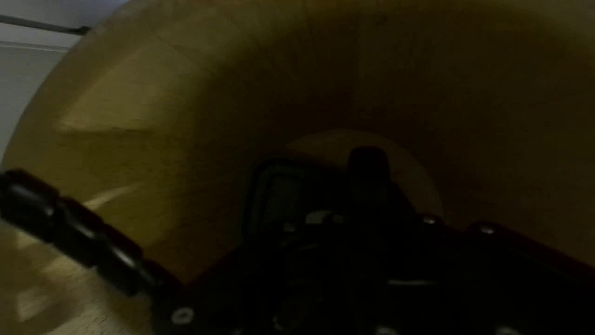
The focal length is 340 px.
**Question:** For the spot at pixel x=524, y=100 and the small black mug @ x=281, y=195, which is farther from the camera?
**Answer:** Measured from the camera, the farther of the spot at pixel x=524, y=100 and the small black mug @ x=281, y=195 is the small black mug @ x=281, y=195.

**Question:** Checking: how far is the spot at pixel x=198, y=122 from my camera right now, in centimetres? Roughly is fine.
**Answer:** The camera sees the spot at pixel x=198, y=122 at a depth of 18 cm.

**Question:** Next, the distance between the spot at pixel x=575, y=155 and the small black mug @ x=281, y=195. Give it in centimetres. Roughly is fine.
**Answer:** Measured in 3D, the distance from the spot at pixel x=575, y=155 to the small black mug @ x=281, y=195 is 19 cm.

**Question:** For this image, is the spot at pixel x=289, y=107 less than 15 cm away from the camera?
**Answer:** No.

